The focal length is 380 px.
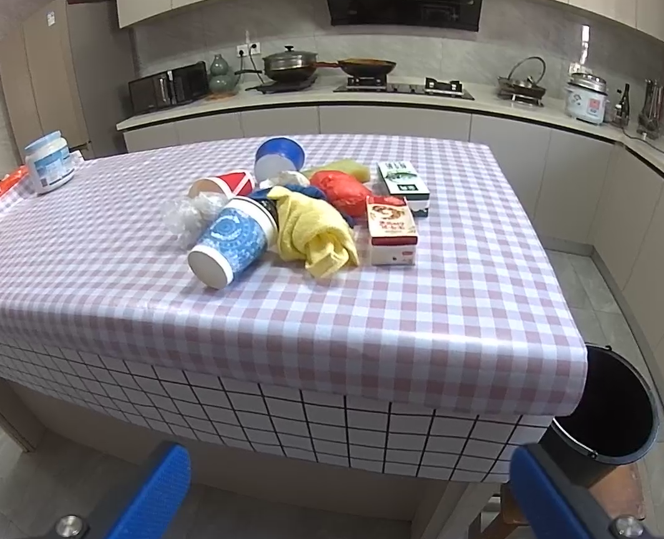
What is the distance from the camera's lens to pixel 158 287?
1.346 feet

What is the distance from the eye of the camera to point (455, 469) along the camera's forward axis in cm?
42.3

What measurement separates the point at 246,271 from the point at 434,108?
1.709 meters

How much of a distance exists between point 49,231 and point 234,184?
437 mm

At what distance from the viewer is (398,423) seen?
0.384 metres

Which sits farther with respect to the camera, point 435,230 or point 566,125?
point 566,125

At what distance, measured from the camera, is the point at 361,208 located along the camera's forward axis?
0.489m

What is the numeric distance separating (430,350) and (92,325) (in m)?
0.382

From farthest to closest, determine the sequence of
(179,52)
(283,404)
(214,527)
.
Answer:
1. (179,52)
2. (214,527)
3. (283,404)

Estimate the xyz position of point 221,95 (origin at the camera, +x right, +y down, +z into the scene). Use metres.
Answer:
(-0.722, -1.177, 2.288)

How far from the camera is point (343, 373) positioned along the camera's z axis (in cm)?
33.7

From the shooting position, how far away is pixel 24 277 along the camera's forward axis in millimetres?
481

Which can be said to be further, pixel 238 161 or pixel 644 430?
pixel 238 161

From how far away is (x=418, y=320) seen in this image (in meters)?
0.339

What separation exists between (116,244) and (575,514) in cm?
60.9

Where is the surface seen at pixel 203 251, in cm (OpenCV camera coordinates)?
(-12.9, -2.1, 37.1)

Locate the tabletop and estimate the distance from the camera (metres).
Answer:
[420, 334], 0.323 metres

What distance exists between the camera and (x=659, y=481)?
0.837 metres
